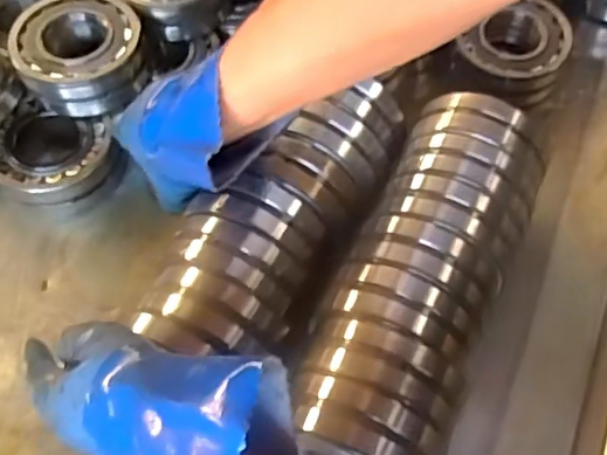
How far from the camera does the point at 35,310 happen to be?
581 mm

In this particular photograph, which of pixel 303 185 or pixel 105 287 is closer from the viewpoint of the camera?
pixel 303 185

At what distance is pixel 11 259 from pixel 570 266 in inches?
19.48

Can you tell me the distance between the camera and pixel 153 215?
2.016ft

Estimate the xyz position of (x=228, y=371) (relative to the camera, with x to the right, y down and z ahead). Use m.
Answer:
(-0.036, 0.072, 0.327)

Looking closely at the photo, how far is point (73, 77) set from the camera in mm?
618

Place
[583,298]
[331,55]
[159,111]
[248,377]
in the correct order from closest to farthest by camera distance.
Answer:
1. [248,377]
2. [331,55]
3. [159,111]
4. [583,298]

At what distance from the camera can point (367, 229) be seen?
485 mm

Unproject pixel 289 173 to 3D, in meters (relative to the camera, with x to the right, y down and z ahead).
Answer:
(-0.009, -0.038, 0.499)

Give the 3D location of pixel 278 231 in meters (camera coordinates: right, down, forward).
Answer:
(-0.016, 0.004, 0.483)

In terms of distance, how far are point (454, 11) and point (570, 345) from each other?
313 millimetres

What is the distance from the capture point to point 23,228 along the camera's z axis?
61.4 centimetres

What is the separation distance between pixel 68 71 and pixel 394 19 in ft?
1.235

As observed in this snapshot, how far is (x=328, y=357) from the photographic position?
42.4 cm

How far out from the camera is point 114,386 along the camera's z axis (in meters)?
0.366

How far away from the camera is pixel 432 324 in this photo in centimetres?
43.1

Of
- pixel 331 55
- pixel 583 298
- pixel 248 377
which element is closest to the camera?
pixel 248 377

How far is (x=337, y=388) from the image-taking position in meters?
0.403

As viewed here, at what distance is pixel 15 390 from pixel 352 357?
0.296m

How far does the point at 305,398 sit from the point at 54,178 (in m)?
0.334

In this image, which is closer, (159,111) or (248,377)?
(248,377)

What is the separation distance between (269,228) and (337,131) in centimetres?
10.1
